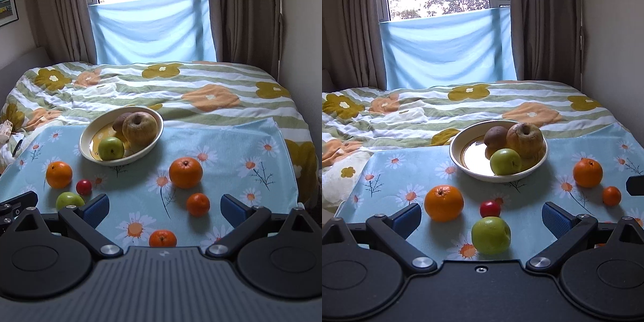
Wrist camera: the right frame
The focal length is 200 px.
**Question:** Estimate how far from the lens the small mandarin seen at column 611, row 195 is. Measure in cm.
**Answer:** Depth: 28.2 cm.

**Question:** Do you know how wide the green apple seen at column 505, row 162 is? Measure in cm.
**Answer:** 5.5 cm, roughly.

